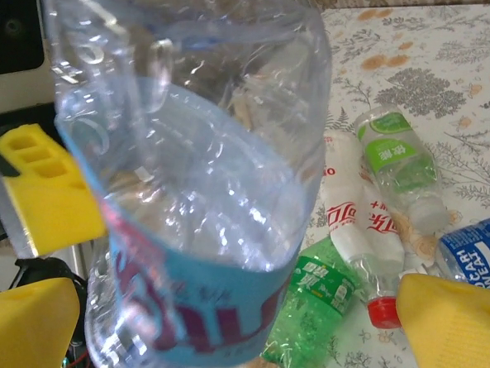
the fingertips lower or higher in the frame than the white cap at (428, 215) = lower
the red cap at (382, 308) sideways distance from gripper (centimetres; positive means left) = -12.1
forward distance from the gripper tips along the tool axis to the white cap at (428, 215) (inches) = 7.0
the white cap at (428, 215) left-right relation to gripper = right
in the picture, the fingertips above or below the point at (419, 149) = below
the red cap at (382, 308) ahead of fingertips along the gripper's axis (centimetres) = 11.8
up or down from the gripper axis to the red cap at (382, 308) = down
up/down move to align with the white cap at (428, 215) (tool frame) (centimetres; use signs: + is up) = -9.2
